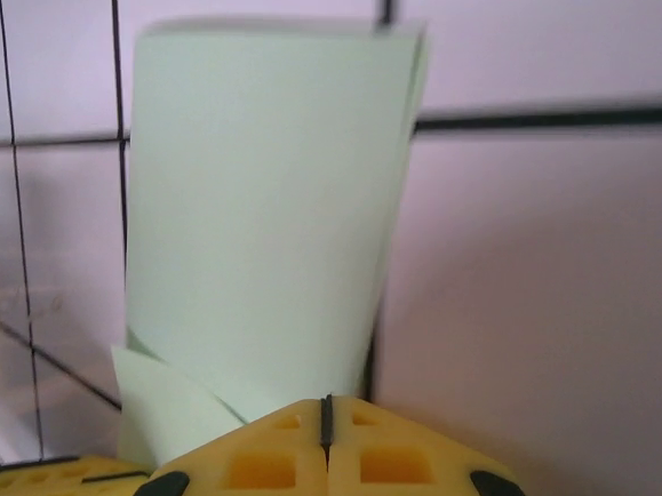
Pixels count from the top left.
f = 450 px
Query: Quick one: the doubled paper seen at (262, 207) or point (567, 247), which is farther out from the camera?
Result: The farther one is the doubled paper seen at (262, 207).
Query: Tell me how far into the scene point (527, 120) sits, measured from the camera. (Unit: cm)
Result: Point (527, 120) sits about 7.2 cm away.
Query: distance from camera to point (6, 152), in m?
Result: Depth: 0.214 m.
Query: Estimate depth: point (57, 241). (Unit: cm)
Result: Depth: 18.8 cm.
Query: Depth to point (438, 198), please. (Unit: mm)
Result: It's about 83 mm away.
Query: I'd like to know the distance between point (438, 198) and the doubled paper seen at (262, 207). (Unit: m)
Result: Roughly 0.046 m.
